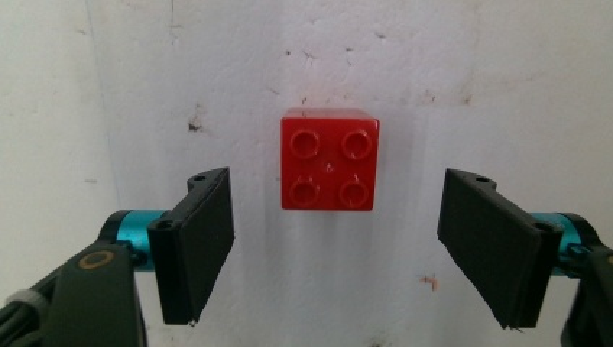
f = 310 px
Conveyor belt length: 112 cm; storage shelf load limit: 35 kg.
Range to pixel 307,80? 0.131 m
Estimate depth: pixel 425,229. 0.148 m
I want to know how far pixel 307,80 is from pixel 197,77. 0.046 m
distance camera pixel 411,180 0.142 m
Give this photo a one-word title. Brick
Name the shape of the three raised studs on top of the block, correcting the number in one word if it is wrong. Four
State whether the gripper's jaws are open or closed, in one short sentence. The gripper's jaws are open.
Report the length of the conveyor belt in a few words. 112 cm
